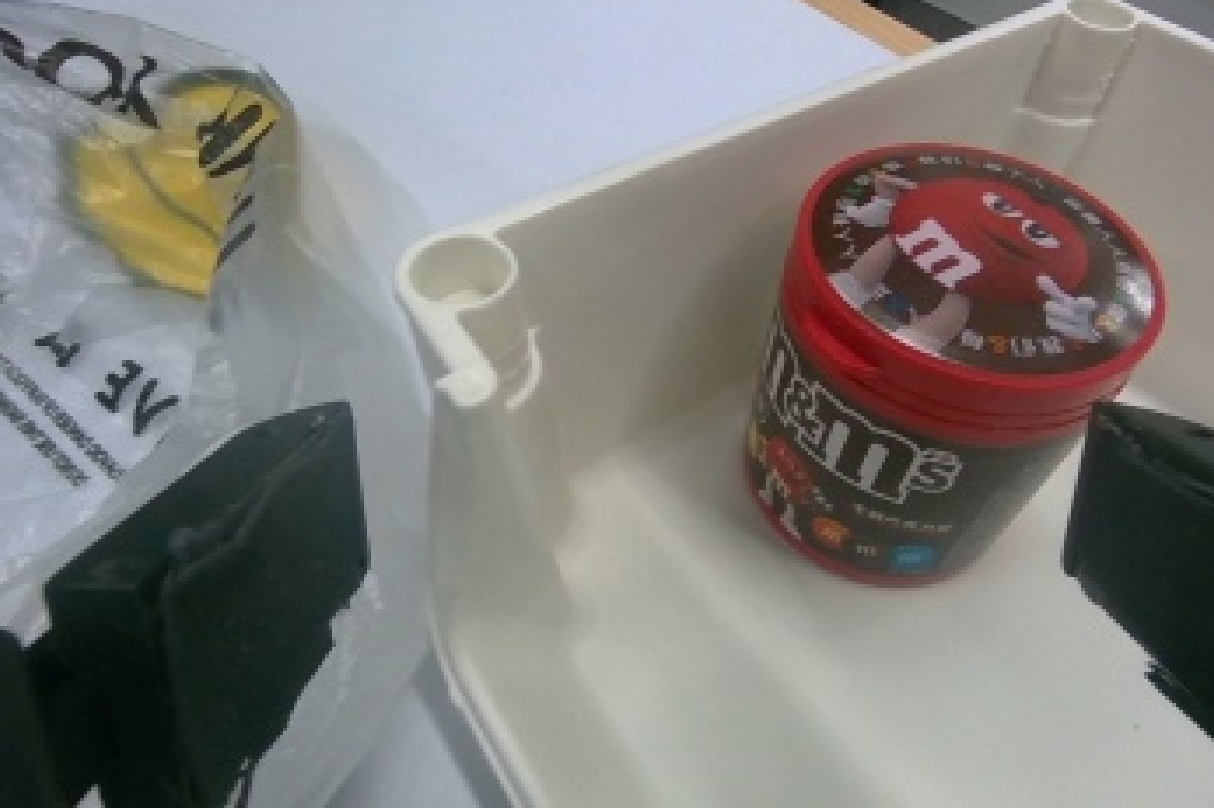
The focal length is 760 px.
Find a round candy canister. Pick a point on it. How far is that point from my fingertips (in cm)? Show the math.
Where the fingertips would meet: at (709, 431), depth ≈ 11.2 cm
Round candy canister: at (974, 313), depth ≈ 12.3 cm
Forward = object depth − fingertip depth = 12.3 − 11.2 = 1.1 cm
Right of the fingertips ≈ 4.4 cm
Down from the fingertips ≈ -1.9 cm
Total distance = √(forward² + right² + down²) = √(1.1² + 4.4² + (-1.9)²) = 4.9 cm
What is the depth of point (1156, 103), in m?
0.189
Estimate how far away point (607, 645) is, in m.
0.162
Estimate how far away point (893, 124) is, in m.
0.173
